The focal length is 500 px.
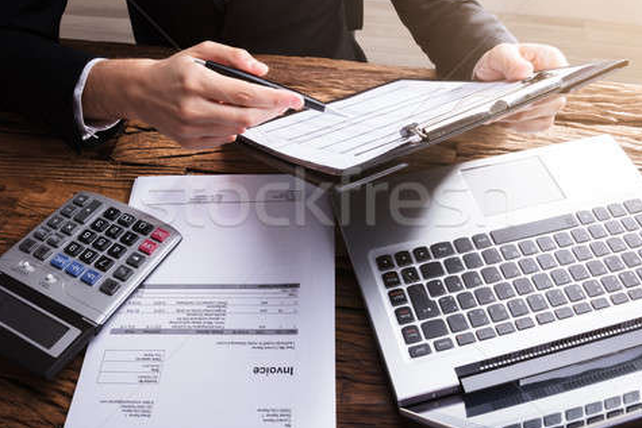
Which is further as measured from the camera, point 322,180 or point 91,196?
point 91,196

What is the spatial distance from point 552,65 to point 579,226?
23cm

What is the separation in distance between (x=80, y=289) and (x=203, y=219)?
0.15 metres

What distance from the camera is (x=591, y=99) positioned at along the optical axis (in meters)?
0.71

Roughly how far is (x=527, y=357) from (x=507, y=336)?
2 cm

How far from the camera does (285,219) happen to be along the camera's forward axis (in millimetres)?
591

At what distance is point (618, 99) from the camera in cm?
70

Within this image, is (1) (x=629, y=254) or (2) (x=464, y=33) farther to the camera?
(2) (x=464, y=33)

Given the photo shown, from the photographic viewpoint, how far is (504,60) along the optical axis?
645mm

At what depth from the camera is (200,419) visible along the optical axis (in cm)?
46

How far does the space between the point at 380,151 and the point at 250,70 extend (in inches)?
8.9

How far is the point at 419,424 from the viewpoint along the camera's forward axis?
45 cm

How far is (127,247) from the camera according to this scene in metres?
0.55

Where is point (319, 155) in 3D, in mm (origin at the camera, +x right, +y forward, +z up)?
(-1, 482, 56)

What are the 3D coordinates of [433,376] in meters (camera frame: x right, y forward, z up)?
(0.10, 0.45, -0.14)

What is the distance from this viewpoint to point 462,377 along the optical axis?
0.44 m

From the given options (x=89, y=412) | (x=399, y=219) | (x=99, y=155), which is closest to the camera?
(x=89, y=412)

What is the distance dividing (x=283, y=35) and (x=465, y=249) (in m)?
0.57

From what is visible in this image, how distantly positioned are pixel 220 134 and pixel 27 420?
34cm

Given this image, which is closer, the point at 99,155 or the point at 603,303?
the point at 603,303

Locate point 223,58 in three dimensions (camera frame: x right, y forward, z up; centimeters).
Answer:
(-12, 60, 19)

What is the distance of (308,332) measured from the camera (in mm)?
507

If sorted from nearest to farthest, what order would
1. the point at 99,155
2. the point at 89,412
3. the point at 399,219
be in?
the point at 89,412, the point at 399,219, the point at 99,155
